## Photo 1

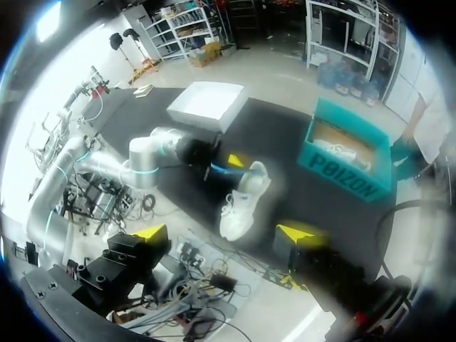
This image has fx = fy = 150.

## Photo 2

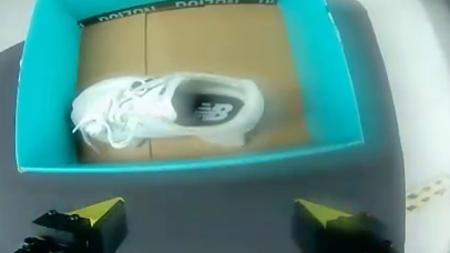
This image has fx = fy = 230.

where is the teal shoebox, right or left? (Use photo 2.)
Left
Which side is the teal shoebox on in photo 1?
Right
